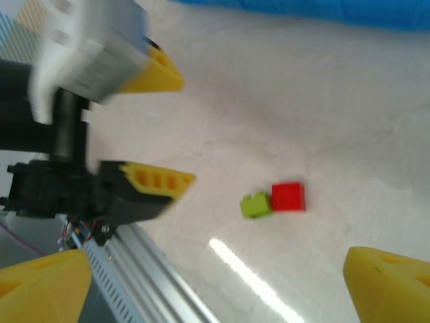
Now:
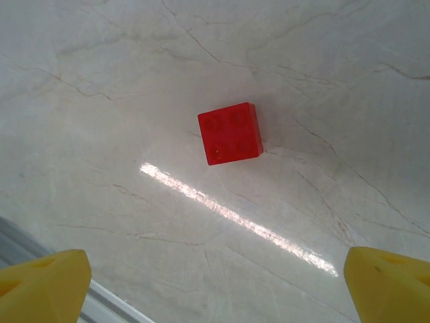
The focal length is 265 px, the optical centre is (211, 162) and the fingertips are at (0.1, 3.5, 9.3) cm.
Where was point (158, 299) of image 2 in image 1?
[222, 298]
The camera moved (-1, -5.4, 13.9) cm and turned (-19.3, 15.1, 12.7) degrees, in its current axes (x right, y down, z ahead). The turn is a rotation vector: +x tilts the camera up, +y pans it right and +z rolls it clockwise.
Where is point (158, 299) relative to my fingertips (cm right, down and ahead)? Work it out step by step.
Same point in image 1: (222, 298)
Lens distortion: small
Corrected for the turn = (222, 298) rotated by (19.3, -15.1, -12.7) degrees = (172, 202)
Shift in y = 202 − 299 = -97 px
Pixels from centre = 202 − 162 = 40 px
Depth = (focal length × move down − pixels from centre × move ahead) / shift = (265 × (-5.4) − 40 × 13.9) / (-97) = (-1431 − 556) / (-97) = -1987 / (-97) = 20.5 cm
Right of the camera = (x − centre x) × depth / focal length = (158 − 211) × 20.5 / 265 = -4.1 cm
Down from the camera = (y − centre y) × depth / focal length = (299 − 162) × 20.5 / 265 = 10.6 cm
Offset = (right, down, depth) − fingertips = (-4.1, 10.6, 20.5) − (0.1, 3.5, 9.3) = (-4.2, 7.1, 11.2) cm
Would the fingertips close on that exact spot? no
